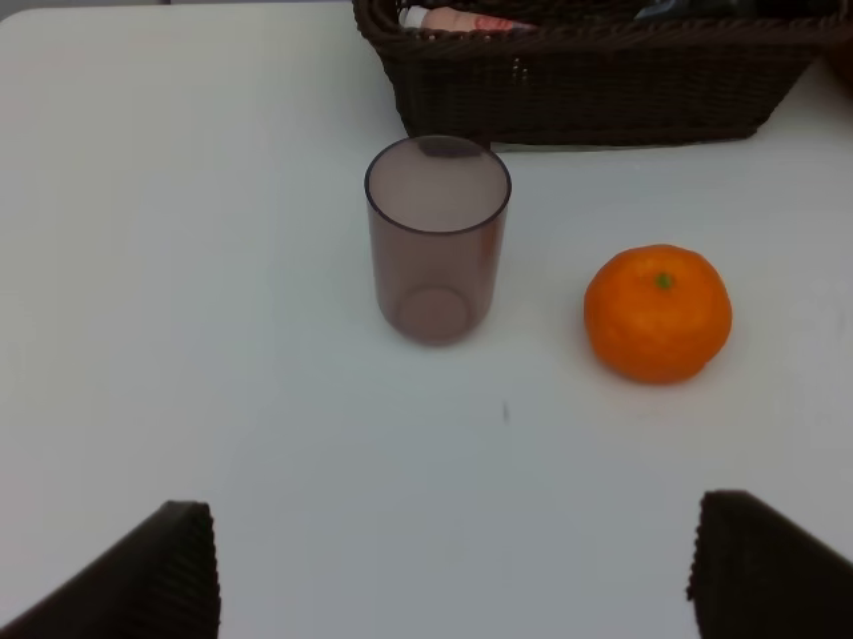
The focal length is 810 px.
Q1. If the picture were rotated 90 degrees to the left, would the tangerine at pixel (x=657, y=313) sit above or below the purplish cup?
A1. Above

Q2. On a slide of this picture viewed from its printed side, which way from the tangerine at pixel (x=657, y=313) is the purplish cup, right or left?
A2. Left

